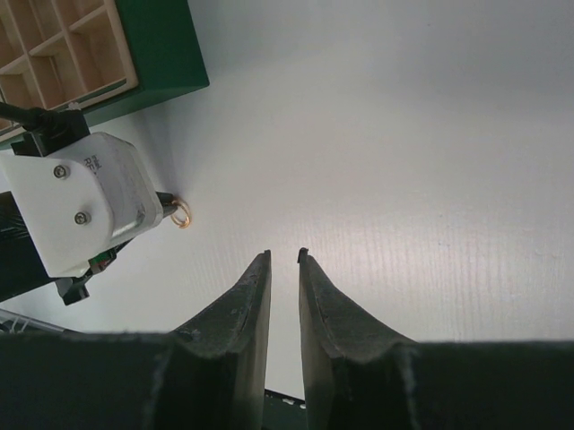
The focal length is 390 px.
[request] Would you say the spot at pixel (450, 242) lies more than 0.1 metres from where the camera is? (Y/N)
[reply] Y
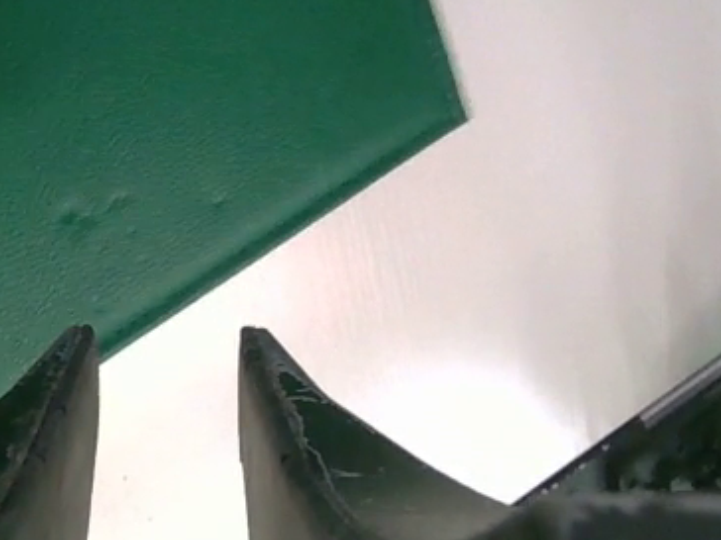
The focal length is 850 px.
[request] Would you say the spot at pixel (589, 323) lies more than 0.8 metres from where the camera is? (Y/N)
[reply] N
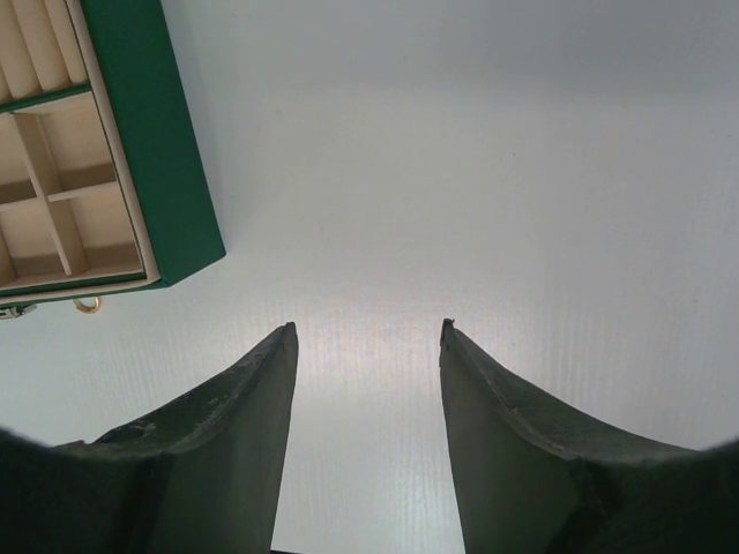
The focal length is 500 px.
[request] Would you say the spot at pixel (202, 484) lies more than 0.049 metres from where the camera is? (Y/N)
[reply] Y
